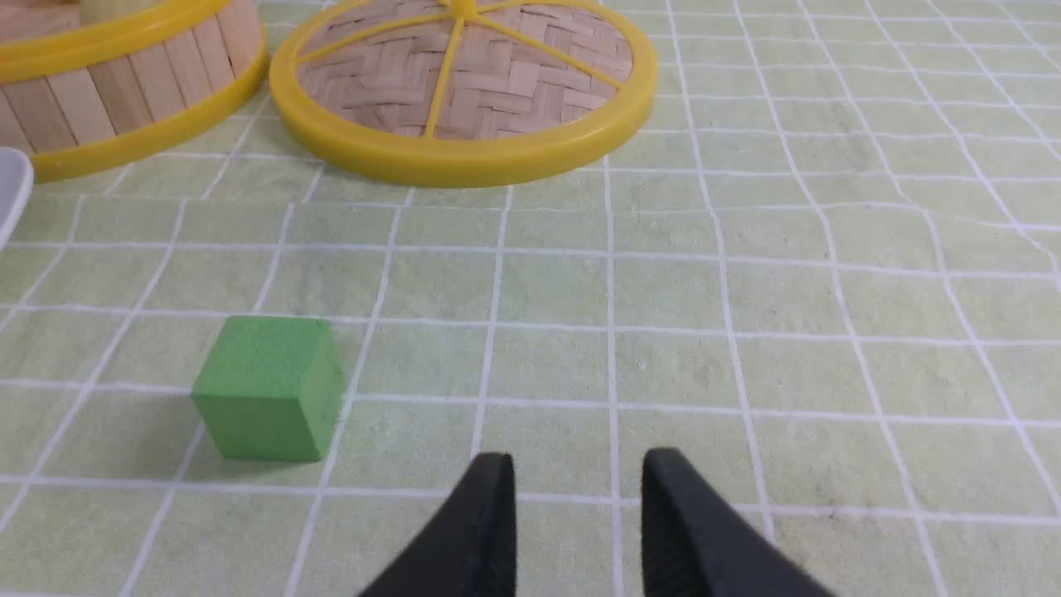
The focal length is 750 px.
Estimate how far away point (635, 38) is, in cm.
46.2
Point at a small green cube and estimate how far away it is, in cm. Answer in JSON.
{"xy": [267, 392], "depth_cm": 23.2}
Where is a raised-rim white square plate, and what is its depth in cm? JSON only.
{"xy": [16, 168], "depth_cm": 33.2}
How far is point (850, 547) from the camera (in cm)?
23.5
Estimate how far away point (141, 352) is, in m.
0.291
